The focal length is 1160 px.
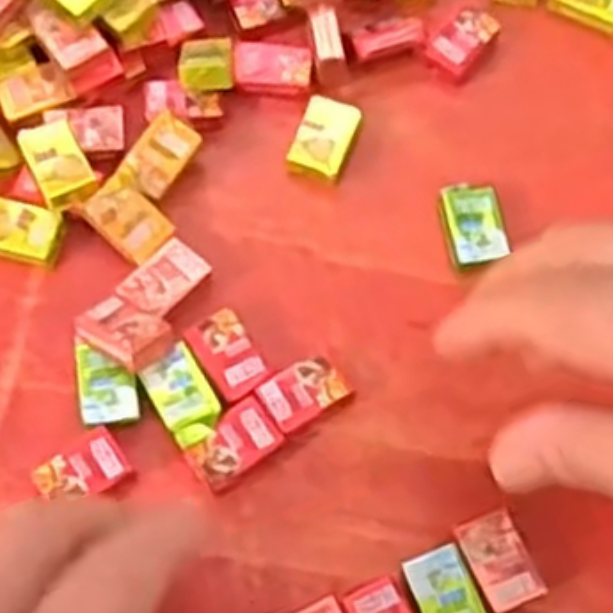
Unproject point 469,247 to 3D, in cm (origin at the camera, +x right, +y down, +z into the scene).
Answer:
(5.0, -1.8, 36.1)

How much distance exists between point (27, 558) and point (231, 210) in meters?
0.15

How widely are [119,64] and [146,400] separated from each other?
0.11m

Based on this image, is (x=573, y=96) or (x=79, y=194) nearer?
(x=79, y=194)

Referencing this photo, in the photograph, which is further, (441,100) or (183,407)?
(441,100)

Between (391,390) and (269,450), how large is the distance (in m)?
0.04

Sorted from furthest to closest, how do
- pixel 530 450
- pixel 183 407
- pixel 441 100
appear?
pixel 441 100, pixel 183 407, pixel 530 450

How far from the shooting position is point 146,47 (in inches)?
14.77

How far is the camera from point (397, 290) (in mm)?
360

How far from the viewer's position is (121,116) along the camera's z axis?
37.0cm

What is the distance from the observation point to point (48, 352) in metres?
0.35

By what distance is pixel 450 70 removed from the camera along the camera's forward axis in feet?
1.28

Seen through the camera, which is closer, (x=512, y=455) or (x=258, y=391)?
(x=512, y=455)

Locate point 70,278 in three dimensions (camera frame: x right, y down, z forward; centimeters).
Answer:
(-7.3, -0.9, 35.5)

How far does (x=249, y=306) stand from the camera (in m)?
0.36

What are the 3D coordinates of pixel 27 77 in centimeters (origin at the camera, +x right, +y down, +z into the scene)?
(-9.1, -7.5, 37.3)

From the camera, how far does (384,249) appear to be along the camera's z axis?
0.37 meters

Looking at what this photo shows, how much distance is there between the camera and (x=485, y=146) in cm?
38.5

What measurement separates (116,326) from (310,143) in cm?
8.8

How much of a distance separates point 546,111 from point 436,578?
16.1 cm

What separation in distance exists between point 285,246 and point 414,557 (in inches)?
4.04

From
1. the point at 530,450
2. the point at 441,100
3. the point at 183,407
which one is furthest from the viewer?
the point at 441,100

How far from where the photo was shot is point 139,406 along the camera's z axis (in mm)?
335
